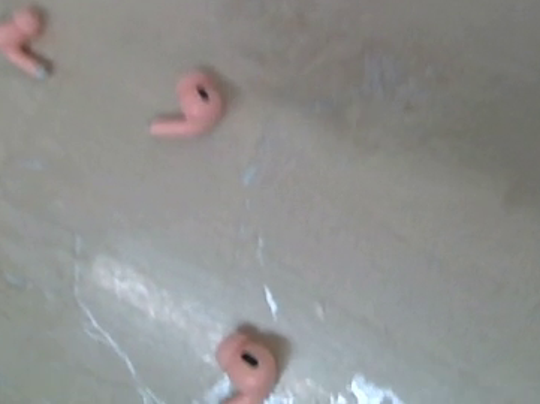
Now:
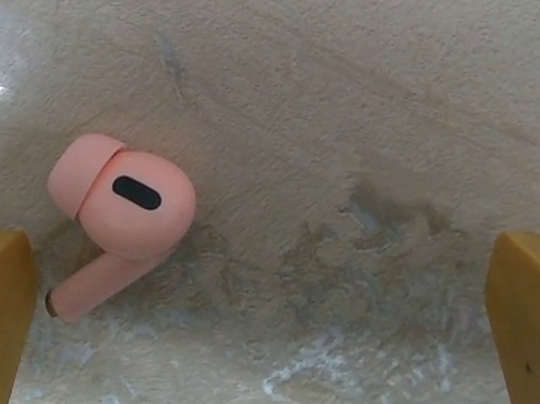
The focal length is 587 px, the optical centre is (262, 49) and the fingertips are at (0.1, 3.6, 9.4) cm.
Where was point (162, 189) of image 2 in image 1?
[259, 358]
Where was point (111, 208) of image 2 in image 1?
[240, 368]
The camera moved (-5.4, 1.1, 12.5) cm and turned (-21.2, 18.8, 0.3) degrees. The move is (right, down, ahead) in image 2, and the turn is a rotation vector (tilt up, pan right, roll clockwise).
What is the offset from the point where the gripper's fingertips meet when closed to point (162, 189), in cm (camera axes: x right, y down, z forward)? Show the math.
Match in image 1: (259, 358)
Lens distortion: small
Without the rotation = (259, 358) rotated by (21.2, -18.8, -0.3) degrees = (70, 125)
Parallax in x = 70 - 162 = -92 px
Pixels from centre = 70 - 262 = -192 px
Depth = (focal length · move right - pixels from centre · move ahead) / parallax = (587 · (-5.4) - (-192) · 12.5) / (-92) = (-3169.8 - (-2400)) / (-92) = -769.8 / (-92) = 8.4 cm
Right of the camera = (x - centre x) · depth / focal length = (162 - 262) · 8.4 / 587 = -1.4 cm
Down from the camera = (y - centre y) · depth / focal length = (189 - 49) · 8.4 / 587 = 2.0 cm
From the fingertips = (right, down, depth) - fingertips = (-1.4, 2.0, 8.4) - (0.1, 3.6, 9.4) = (-1.5, -1.6, -1.0) cm
Between the fingers? no
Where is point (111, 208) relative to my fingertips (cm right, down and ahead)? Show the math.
Match in image 1: (240, 368)
Lens distortion: too large to triangulate
Depth ≈ 8.4 cm
Right of the camera = (x - centre x) · depth / focal length = (111 - 262) · 8.4 / 587 = -2.2 cm
Down from the camera = (y - centre y) · depth / focal length = (208 - 49) · 8.4 / 587 = 2.3 cm
From the fingertips = (right, down, depth) - fingertips = (-2.2, 2.3, 8.4) - (0.1, 3.6, 9.4) = (-2.3, -1.3, -1.0) cm
Between the fingers? maybe
